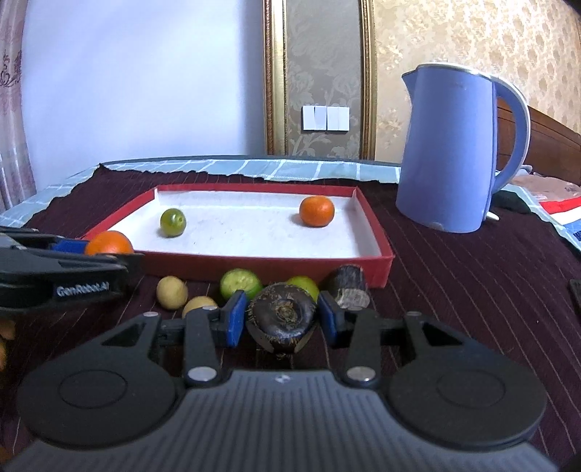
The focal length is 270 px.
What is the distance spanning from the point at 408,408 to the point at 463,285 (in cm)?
23.3

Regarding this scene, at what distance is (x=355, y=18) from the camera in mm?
750

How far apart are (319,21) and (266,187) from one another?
0.79 metres

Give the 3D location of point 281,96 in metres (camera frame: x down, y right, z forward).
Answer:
(-0.457, 0.000, 0.857)

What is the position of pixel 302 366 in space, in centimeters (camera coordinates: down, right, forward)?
(8.8, 1.3, 15.8)

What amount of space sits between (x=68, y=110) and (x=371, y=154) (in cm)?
137.0

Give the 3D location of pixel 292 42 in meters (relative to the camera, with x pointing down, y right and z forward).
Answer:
(-0.658, 0.036, 0.790)

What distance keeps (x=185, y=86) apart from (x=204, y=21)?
0.29 meters

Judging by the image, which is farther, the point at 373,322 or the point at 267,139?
the point at 267,139

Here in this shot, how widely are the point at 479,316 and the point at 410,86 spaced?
32.2cm

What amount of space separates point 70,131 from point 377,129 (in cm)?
138.1

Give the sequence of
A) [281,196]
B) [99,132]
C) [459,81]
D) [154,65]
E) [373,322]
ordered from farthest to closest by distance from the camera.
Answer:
[99,132], [154,65], [281,196], [459,81], [373,322]

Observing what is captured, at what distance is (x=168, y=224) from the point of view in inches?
12.11

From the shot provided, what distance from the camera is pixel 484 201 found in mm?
312

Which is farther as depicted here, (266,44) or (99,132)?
(99,132)

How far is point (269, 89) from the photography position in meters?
0.85

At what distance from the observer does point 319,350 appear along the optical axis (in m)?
0.17

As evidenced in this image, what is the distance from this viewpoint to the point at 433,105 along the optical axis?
0.952ft

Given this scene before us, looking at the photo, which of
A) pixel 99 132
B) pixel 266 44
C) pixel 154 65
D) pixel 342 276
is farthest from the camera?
pixel 99 132

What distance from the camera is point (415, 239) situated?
0.31m

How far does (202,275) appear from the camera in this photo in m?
0.23

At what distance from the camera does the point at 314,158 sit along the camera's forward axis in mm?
672

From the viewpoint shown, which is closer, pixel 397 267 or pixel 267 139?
pixel 397 267
